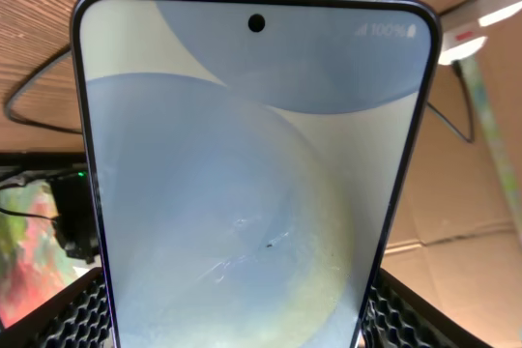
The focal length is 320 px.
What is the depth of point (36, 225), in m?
1.250
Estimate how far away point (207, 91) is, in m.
0.069
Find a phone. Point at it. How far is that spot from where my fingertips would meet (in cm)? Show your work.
Where the fingertips would meet: at (224, 285), depth ≈ 9.5 cm
Phone: at (251, 98), depth ≈ 6.9 cm
Ahead = object depth - fingertip depth = 6.9 - 9.5 = -2.6 cm
Right of the fingertips ≈ 0.6 cm
Down from the fingertips ≈ -5.0 cm
Straight-line distance = √(ahead² + right² + down²) = √((-2.6)² + 0.6² + (-5.0)²) = 5.7 cm
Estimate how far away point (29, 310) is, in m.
1.290
